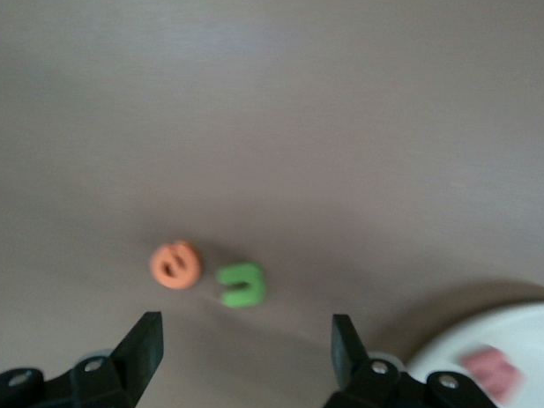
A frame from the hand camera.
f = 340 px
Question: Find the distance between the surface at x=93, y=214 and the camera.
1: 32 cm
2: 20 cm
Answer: 2

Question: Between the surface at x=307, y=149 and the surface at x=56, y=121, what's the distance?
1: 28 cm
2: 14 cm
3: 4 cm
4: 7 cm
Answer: 2

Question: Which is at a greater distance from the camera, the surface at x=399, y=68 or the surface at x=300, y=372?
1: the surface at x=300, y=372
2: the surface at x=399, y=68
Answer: 1

